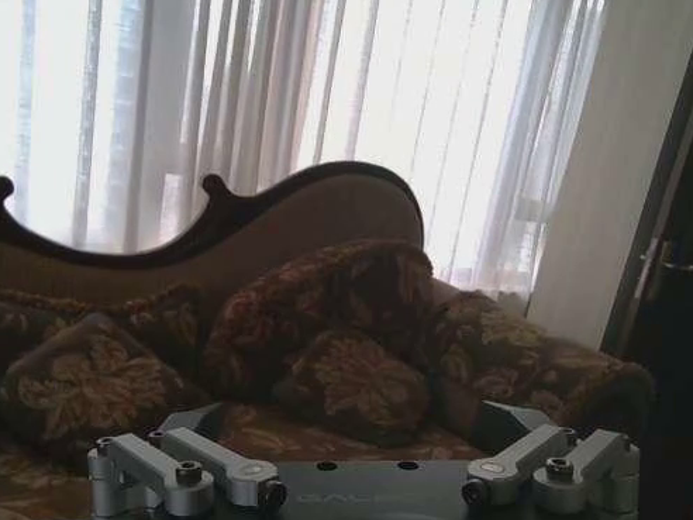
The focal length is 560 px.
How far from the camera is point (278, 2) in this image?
2.204m

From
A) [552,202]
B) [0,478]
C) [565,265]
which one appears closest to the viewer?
[0,478]

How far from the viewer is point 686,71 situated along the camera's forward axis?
6.722ft

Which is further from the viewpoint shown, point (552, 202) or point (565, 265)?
point (552, 202)

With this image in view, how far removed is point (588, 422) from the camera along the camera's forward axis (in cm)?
127.4

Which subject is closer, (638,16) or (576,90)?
(638,16)

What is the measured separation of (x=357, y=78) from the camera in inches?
96.37

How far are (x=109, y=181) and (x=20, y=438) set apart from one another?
45.68 inches

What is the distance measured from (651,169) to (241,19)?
5.421 ft

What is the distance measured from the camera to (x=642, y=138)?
218.0cm

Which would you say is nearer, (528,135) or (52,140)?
(52,140)

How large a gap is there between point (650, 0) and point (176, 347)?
2160 mm

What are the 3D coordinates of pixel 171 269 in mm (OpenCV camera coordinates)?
(-508, 28, 1589)

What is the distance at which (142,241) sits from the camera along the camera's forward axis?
2.140m

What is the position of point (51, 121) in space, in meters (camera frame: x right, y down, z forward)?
(-1.023, -0.479, 1.898)

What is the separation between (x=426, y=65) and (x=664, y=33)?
0.939 meters

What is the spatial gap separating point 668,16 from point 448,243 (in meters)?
1.310

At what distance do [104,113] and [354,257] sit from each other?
3.553 feet

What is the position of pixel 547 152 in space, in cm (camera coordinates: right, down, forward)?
(109.3, -58.4, 309.3)

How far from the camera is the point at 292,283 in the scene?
156.7cm

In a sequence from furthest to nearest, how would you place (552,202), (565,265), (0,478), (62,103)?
(552,202) > (565,265) > (62,103) > (0,478)

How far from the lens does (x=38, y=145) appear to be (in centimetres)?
189.5

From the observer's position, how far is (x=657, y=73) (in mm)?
2151
